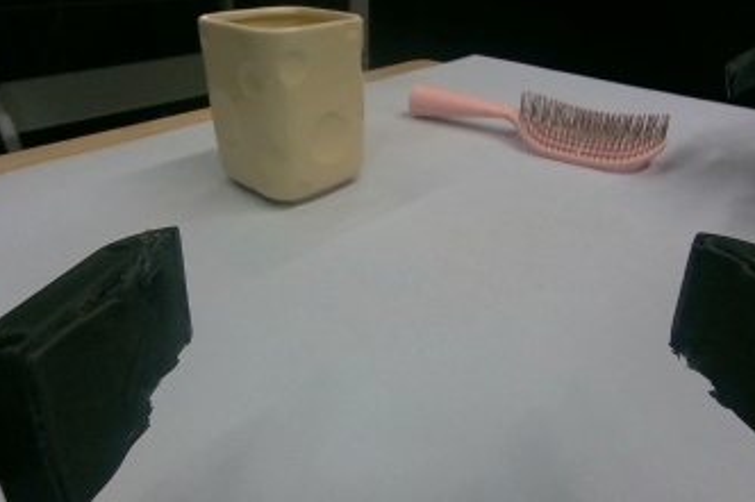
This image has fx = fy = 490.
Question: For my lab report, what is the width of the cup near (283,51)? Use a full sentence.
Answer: For the cup near (283,51), the width is 9.8 centimeters.

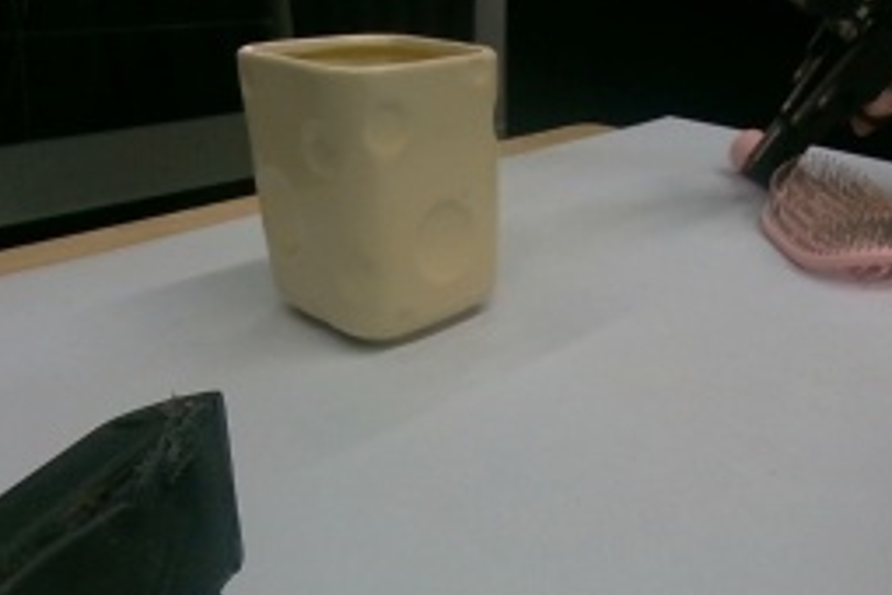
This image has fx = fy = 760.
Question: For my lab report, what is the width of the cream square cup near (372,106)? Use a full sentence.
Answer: For the cream square cup near (372,106), the width is 9.7 centimeters.

